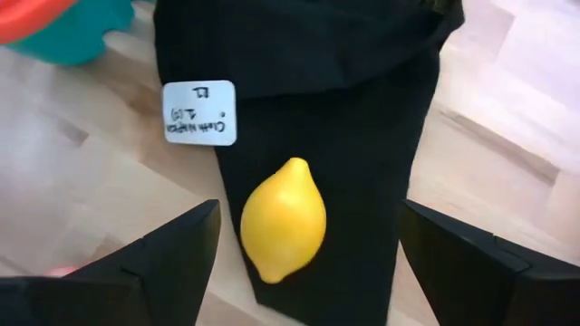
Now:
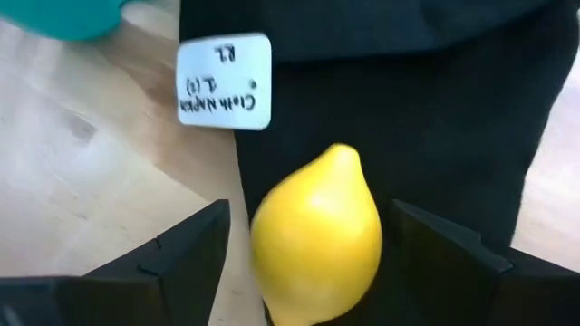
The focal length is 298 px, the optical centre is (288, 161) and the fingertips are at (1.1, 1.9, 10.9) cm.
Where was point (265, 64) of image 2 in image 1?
[232, 102]
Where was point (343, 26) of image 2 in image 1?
[286, 76]
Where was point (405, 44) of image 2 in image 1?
[325, 86]
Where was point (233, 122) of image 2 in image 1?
[209, 141]
